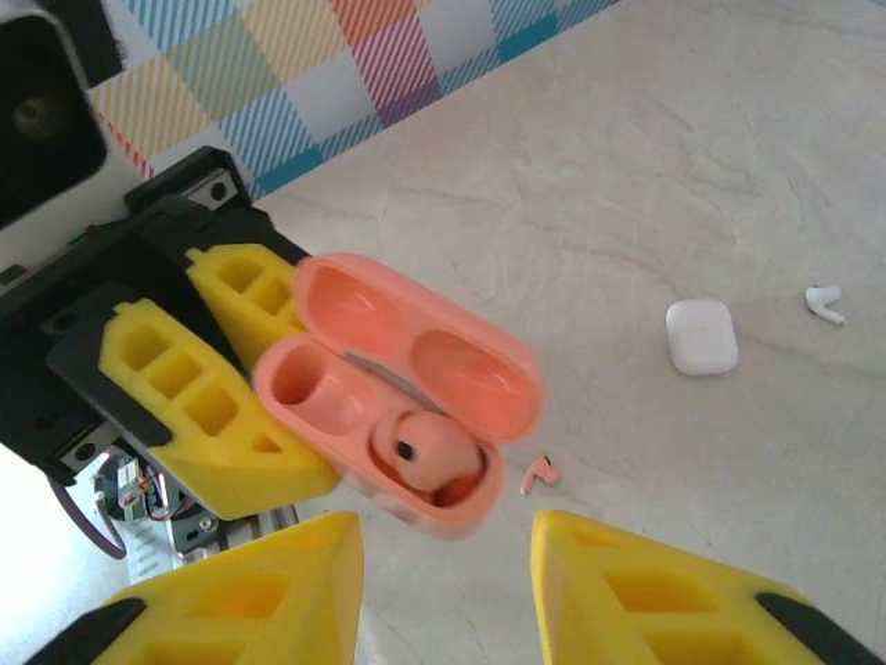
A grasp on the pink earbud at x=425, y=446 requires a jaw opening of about 0.7 in.
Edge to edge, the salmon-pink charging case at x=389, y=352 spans 2.1 in.
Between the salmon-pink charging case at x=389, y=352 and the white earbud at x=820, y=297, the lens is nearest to the salmon-pink charging case.
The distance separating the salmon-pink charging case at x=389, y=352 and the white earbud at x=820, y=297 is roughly 15.9 in.
